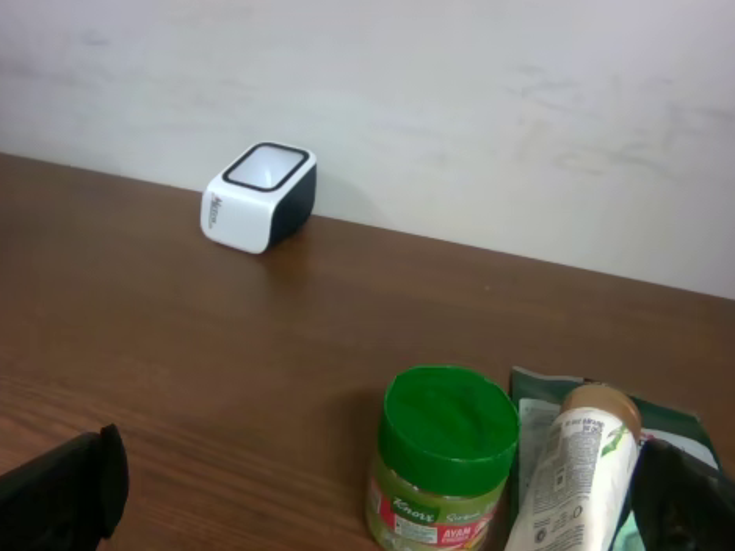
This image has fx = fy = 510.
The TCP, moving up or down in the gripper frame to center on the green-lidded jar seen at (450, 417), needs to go 8.6 cm down.
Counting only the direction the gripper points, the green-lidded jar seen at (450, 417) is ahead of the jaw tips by 11.8 cm.
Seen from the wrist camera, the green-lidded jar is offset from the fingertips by 3.8 cm to the right.
